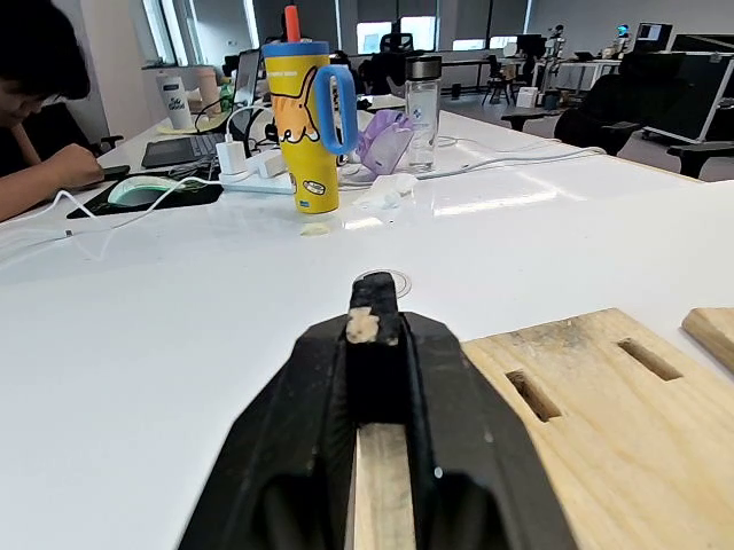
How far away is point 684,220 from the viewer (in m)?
0.414

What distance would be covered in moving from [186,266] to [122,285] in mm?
63

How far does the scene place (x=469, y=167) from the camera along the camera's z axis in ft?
2.178

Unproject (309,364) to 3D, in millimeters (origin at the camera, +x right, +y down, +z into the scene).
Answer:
(-13, 13, 70)

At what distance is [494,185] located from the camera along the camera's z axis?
581mm

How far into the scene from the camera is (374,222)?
0.472 m

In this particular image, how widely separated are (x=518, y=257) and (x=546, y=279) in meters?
0.047

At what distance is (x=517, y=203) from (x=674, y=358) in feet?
1.128

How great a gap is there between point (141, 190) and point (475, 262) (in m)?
0.583

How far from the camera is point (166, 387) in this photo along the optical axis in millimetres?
237

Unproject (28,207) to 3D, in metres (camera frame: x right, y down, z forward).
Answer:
(-0.614, -0.163, 0.610)

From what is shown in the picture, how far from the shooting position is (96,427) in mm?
212

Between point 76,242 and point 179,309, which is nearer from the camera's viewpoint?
point 179,309

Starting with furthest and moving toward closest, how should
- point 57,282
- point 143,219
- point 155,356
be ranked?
point 143,219, point 57,282, point 155,356

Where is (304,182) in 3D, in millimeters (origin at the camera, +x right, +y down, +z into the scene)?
(-103, -173, 512)

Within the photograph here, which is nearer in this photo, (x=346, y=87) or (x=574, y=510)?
(x=574, y=510)

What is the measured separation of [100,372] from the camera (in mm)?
253

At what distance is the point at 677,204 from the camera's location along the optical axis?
18.00 inches

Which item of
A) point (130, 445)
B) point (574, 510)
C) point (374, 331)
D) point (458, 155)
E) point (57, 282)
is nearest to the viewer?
point (374, 331)

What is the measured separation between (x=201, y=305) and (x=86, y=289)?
14.2 cm

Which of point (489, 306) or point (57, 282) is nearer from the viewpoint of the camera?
point (489, 306)

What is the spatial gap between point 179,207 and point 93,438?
45.6 cm

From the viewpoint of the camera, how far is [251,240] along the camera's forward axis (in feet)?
1.461
